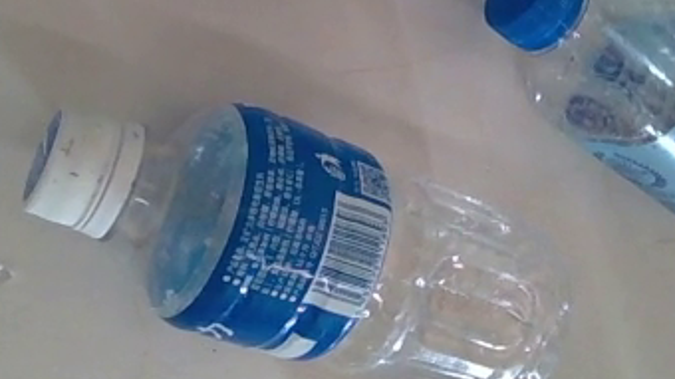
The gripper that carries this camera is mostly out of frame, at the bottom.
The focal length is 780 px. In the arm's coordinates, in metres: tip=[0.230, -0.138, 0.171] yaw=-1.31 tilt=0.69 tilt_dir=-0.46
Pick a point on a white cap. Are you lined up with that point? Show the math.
White cap: at (88, 157)
Going straight down, the gripper lands at: (114, 240)
Gap right in the picture ≈ -0.008 m
Gap up in the picture ≈ 0.022 m
Picture right, in the arm's axes = (cos(yaw), sin(yaw)) = (cos(-1.31), sin(-1.31)) = (0.258, -0.966)
Picture up, in the arm's axes = (-sin(yaw), cos(yaw)) = (0.966, 0.258)
Move = gap right * picture right + gap up * picture up = -0.008 * (0.258, -0.966) + 0.022 * (0.966, 0.258) = (0.019, 0.013) m
Goal = tip + move = (0.230, -0.138) + (0.019, 0.013) = (0.249, -0.125) m
Distance to move = sqrt(0.019^2 + 0.013^2) = 0.023 m
Lined up (within 0.02 m)? 0.023 >= 0.02, so no
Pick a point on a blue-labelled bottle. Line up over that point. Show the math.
Blue-labelled bottle: at (282, 247)
Going straight down, the gripper lands at: (114, 240)
Gap right in the picture ≈ 0.036 m
Gap up in the picture ≈ -0.001 m
Picture right, in the arm's axes = (cos(yaw), sin(yaw)) = (cos(-1.31), sin(-1.31)) = (0.258, -0.966)
Picture up, in the arm's axes = (-sin(yaw), cos(yaw)) = (0.966, 0.258)
Move = gap right * picture right + gap up * picture up = 0.036 * (0.258, -0.966) + (-0.001) * (0.966, 0.258) = (0.008, -0.035) m
Goal = tip + move = (0.230, -0.138) + (0.008, -0.035) = (0.238, -0.173) m
Distance to move = sqrt(0.008^2 + (-0.035)^2) = 0.036 m
Lined up before the move (within 0.02 m)? 0.036 >= 0.02, so no
